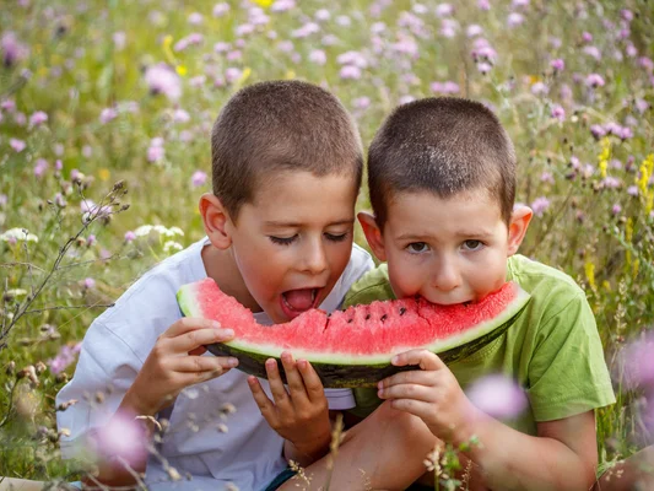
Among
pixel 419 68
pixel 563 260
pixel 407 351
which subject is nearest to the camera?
pixel 407 351

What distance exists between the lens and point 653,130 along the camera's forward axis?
3427mm

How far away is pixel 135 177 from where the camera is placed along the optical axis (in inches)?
200

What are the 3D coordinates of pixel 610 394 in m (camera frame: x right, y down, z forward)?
(0.76, 0.40, 2.38)

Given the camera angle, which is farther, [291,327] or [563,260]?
[563,260]

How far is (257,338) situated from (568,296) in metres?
0.87

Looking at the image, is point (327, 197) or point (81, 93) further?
point (81, 93)

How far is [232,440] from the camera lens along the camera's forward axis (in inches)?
111

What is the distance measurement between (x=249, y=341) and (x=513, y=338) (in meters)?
0.75

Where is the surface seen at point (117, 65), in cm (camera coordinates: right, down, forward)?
(-145, -124, 616)

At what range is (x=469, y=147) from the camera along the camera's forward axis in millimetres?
2461

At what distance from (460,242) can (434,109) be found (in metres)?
0.45

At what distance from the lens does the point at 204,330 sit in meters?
2.30

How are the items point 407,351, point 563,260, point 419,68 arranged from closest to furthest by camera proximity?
point 407,351 < point 563,260 < point 419,68

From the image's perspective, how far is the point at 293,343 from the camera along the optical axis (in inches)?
95.0

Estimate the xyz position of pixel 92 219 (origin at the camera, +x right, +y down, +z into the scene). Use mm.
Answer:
(-622, -70, 2368)

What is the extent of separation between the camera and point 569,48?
4.00 m

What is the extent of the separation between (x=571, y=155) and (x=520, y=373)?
53.8 inches

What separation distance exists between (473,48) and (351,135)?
7.04ft

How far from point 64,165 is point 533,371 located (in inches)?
137

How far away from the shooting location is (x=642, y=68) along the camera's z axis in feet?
14.3

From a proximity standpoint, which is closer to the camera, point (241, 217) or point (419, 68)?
point (241, 217)

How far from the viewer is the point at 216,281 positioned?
286 cm
